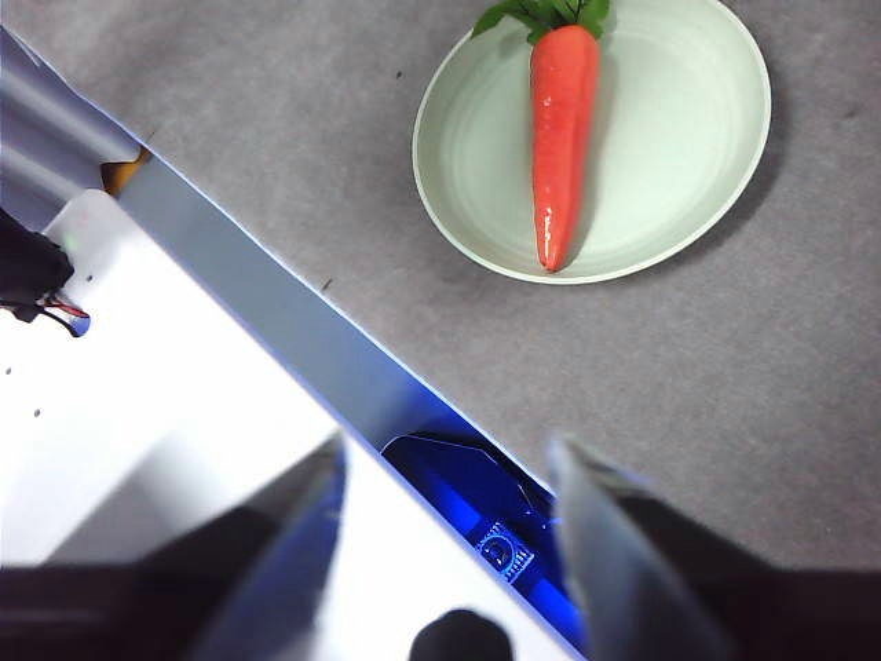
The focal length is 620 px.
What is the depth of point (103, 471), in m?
0.415
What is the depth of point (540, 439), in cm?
33.0
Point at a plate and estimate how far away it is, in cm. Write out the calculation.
Position in the image: (683, 95)
Opposite edges: (414, 171), (770, 114)
Span in pixels = √((770 − 414)² + (171 − 114)²) = 361 px
Real span ≈ 19.4 cm
Depth = focal length × real span / span in pixels = 620 × 19.4 / 361 = 33.3 cm
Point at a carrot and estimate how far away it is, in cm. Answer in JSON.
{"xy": [565, 26], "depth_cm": 36.7}
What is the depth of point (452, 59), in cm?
38.6
